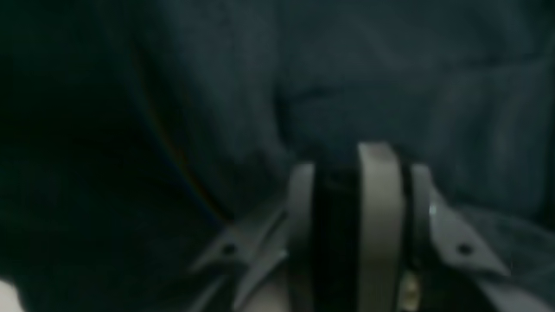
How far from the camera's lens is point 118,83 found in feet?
0.45

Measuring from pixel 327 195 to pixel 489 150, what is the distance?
102 mm

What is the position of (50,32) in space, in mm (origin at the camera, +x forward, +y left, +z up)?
(137, 58, 32)

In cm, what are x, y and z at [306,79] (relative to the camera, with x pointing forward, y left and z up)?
(16.3, -1.1, 2.6)

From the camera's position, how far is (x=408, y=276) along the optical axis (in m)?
0.09

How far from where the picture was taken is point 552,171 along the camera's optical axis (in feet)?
0.58

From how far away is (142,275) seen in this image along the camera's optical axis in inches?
5.57

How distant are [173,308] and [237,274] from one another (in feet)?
0.04

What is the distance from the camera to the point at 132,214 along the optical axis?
0.464 feet

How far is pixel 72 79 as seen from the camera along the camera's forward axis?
139mm

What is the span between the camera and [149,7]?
133 mm

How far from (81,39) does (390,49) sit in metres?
0.09

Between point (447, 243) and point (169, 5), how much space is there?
0.10 m

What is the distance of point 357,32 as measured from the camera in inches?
6.43

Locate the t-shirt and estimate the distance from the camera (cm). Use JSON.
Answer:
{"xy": [449, 60], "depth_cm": 16.8}
